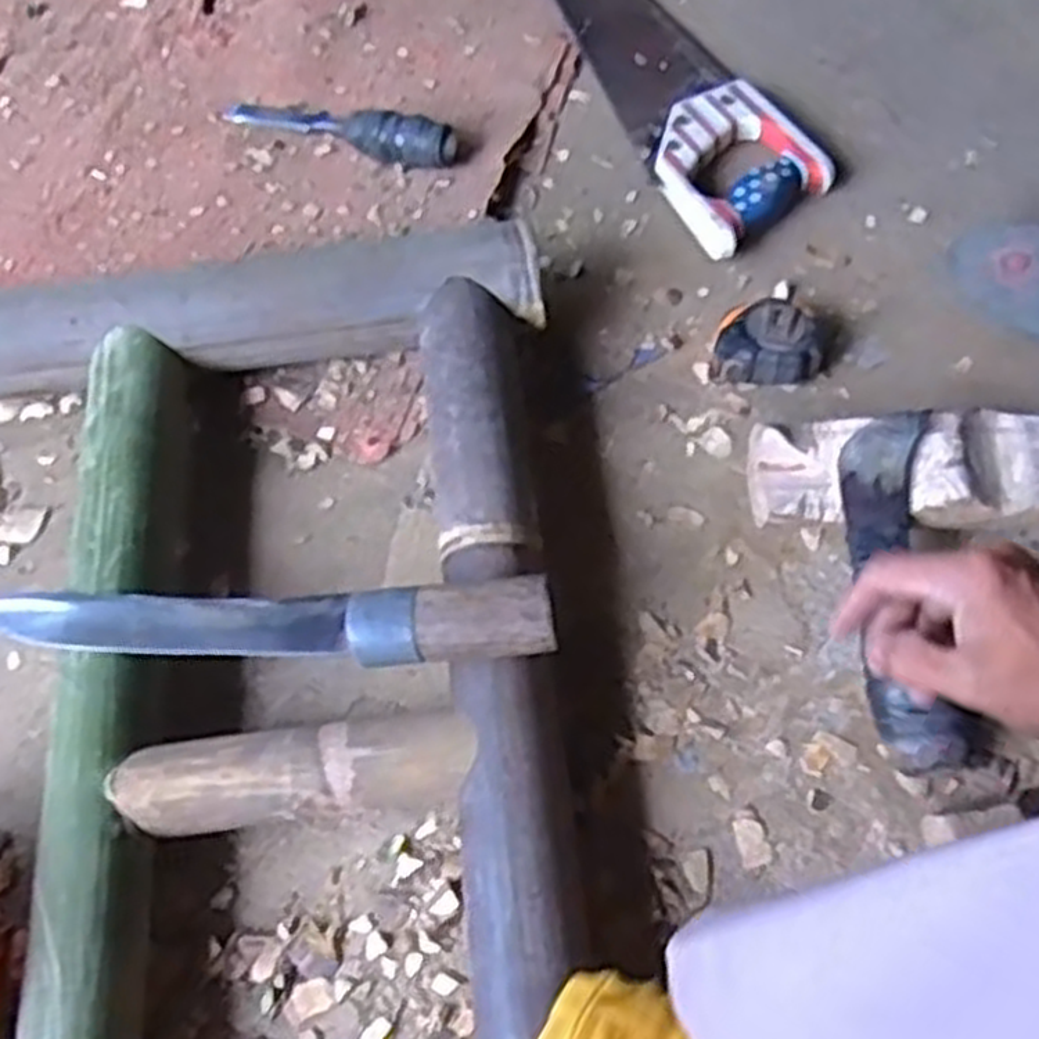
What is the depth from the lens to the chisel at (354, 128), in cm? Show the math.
Edge pixels: (223, 117), (458, 146)
Real size across the view ≈ 18.2 cm
Size in pixels = √((458 - 223)² + (146 - 117)²) = 237 px
Focal length ≈ 1080 px
Depth = focal length × real size / size in pixels = 1080 × 18.2 / 237 = 82.9 cm
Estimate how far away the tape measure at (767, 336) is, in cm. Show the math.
Edge pixels: (713, 344), (825, 344)
Real size across the view ≈ 7.6 cm
Size in pixels = 825 - 713 = 112 px
Depth = focal length × real size / size in pixels = 1080 × 7.6 / 112 = 73.3 cm
